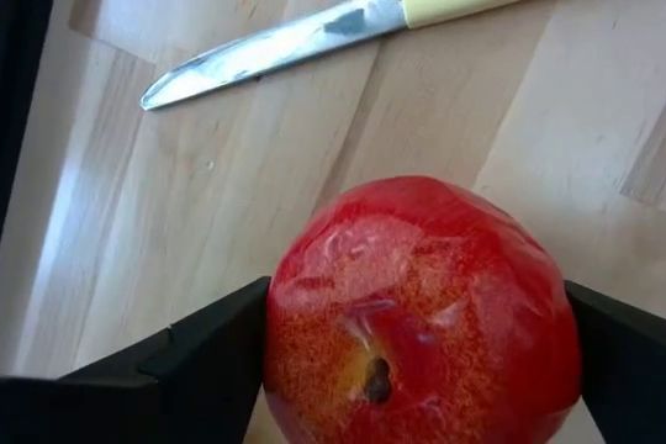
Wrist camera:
What's the lateral misalignment of the cream-handled knife at (363, 19) relative to the jaws, in millimeters? left 16
How far must I push the gripper forward so the fingertips line up with the cream-handled knife at (363, 19), in millimeters? 53
